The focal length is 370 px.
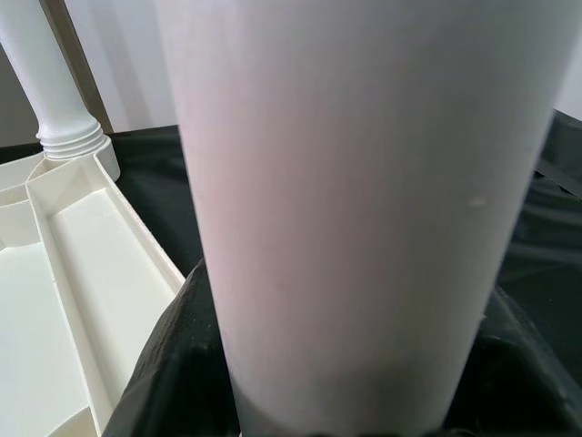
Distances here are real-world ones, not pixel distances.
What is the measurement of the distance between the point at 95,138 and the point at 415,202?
35.7 cm

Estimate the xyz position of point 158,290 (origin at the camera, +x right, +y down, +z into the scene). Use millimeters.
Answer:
(-76, 43, 210)

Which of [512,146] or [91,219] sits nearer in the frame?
[512,146]

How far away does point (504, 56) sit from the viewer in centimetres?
4.1

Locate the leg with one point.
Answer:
(355, 199)

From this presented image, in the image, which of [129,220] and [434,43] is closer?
[434,43]

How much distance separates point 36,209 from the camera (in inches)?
10.69

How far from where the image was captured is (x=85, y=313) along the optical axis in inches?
8.08

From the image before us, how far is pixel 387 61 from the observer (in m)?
0.04

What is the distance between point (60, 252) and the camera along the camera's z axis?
0.829ft

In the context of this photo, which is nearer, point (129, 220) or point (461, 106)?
point (461, 106)

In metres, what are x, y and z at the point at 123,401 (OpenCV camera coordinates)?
(-0.026, 0.028, 0.056)

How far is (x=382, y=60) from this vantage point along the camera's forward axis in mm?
40

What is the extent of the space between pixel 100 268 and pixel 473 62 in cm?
24.5

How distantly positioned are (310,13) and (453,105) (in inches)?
0.75

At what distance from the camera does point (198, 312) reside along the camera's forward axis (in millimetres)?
63

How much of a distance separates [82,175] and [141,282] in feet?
0.49

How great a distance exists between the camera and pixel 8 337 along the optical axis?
195 mm
